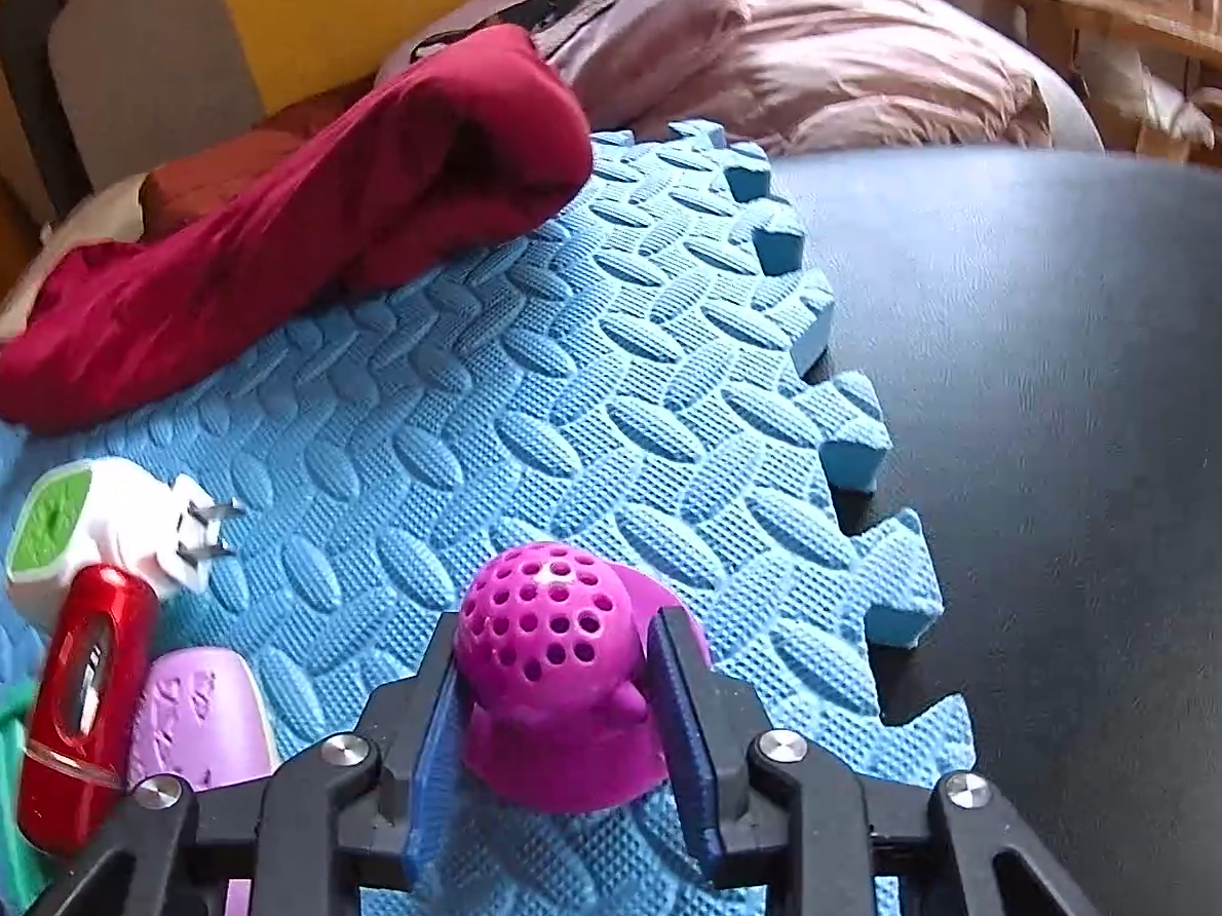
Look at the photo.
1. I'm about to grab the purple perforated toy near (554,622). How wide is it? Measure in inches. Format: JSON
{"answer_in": 1.2}
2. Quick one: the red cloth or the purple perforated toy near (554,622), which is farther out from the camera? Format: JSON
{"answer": "red cloth"}
